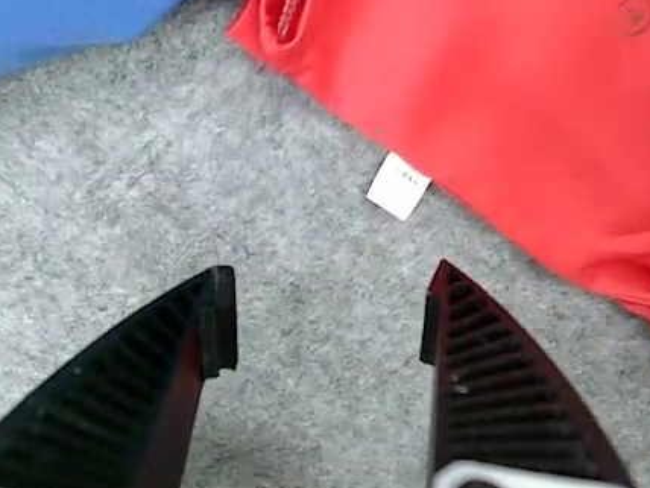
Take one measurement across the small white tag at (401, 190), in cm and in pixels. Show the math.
True size: about 1.7 cm
Opposite edges: (376, 173), (419, 202)
Size in pixels = sqrt((419 - 376)^2 + (202 - 173)^2) = 52 px
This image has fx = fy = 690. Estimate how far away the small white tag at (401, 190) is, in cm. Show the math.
Distance from the camera = focal length * true size / size in pixels = 690 * 1.7 / 52 = 22.6 cm
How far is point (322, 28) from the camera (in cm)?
18.5
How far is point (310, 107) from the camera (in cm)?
21.1
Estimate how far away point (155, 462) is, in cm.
9.1
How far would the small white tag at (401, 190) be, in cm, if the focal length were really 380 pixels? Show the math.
Distance from the camera = focal length * true size / size in pixels = 380 * 1.7 / 52 = 12.4 cm
